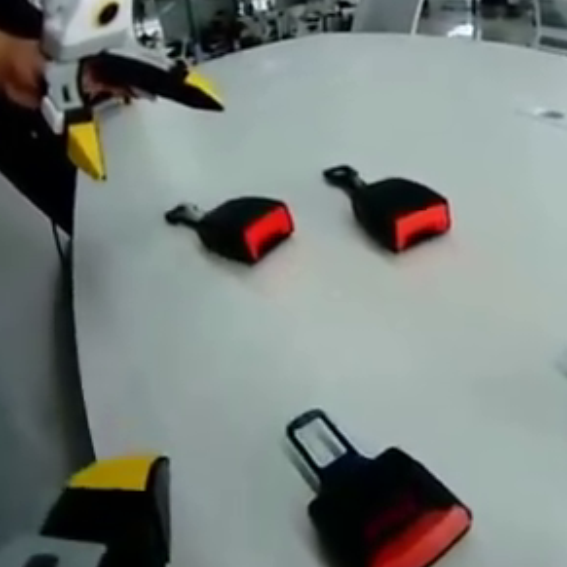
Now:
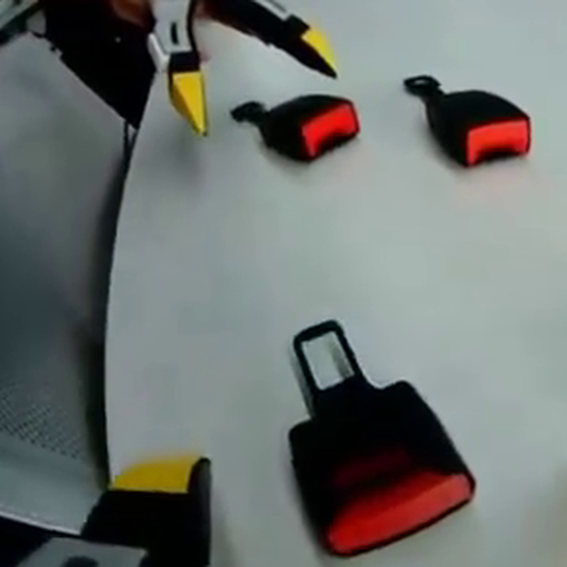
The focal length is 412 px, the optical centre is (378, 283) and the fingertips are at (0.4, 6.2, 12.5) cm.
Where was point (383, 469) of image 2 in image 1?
[398, 517]
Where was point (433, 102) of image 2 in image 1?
[356, 193]
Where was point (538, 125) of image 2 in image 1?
[454, 204]
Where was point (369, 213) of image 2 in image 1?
[319, 306]
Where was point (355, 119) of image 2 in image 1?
[289, 219]
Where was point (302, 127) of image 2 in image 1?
[244, 232]
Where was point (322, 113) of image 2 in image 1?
[260, 218]
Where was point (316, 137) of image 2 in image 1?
[257, 240]
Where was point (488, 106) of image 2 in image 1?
[408, 194]
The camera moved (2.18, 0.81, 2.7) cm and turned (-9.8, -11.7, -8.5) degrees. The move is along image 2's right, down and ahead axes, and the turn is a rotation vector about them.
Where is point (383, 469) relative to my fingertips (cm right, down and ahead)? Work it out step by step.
In image 1: (398, 517)
Lens distortion: noticeable, but triangulation still works here
Without the rotation = (398, 517) rotated by (9.8, 11.7, 8.5) degrees = (451, 442)
Parallax in x = 451 - 383 = 68 px
Pixels from centre = 451 - 378 = 73 px
Depth = (focal length · move right - pixels from centre · move ahead) / parallax = (412 · 2.18 - 73 · 2.7) / 68 = (898.16 - 197.1) / 68 = 701.06 / 68 = 10.3 cm
Right of the camera ≈ 0.1 cm
Down from the camera ≈ 5.0 cm
From the fingertips = (right, down, depth) - fingertips = (0.1, 5.0, 10.3) - (0.4, 6.2, 12.5) = (-0.3, -1.2, -2.2) cm
Between the fingers? maybe
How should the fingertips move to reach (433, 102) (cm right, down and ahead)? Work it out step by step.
In image 1: (356, 193)
Lens distortion: too large to triangulate
Depth ≈ 26.3 cm
Right of the camera ≈ 3.8 cm
Down from the camera ≈ -12.5 cm
From the fingertips = (right, down, depth) - fingertips = (3.8, -12.5, 26.3) - (0.4, 6.2, 12.5) = (3.4, -18.7, 13.8) cm
Between the fingers? no
